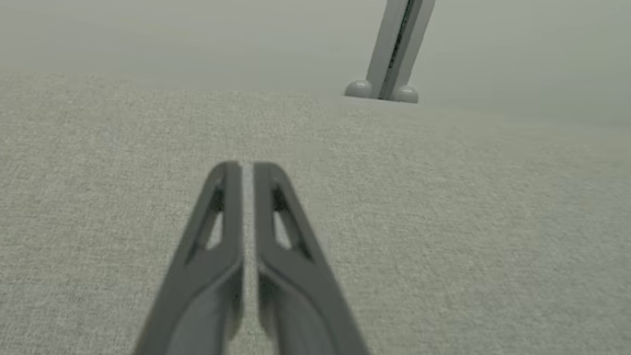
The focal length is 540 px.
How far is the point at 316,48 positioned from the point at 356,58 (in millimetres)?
60

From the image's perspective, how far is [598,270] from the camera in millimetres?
302

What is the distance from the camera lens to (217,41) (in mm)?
707

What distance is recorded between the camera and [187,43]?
0.70 meters

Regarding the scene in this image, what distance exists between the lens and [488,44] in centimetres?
77.0

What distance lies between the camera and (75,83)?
376mm

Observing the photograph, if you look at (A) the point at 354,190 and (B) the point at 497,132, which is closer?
(A) the point at 354,190

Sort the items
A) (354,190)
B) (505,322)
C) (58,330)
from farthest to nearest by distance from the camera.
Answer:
(354,190) > (505,322) > (58,330)

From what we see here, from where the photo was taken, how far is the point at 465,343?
0.24 m

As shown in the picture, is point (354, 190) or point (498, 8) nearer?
point (354, 190)

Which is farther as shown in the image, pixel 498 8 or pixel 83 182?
pixel 498 8

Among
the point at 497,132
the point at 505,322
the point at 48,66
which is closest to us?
the point at 505,322

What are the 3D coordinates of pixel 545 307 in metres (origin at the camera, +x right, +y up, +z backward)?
(0.104, -0.059, -0.270)

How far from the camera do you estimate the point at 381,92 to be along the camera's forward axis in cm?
79.4

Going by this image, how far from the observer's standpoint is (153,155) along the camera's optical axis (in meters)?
0.31

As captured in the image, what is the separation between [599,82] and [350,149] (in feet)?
2.07

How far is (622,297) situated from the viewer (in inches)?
11.31

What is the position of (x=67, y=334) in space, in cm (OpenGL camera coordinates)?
(-9.5, -6.0, -20.7)

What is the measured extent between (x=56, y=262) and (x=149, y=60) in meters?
0.53

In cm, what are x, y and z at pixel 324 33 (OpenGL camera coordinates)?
(1.3, 19.4, -72.3)

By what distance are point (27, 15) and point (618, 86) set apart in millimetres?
850

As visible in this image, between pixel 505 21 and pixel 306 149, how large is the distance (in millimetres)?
521

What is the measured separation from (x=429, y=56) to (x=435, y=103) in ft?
0.25
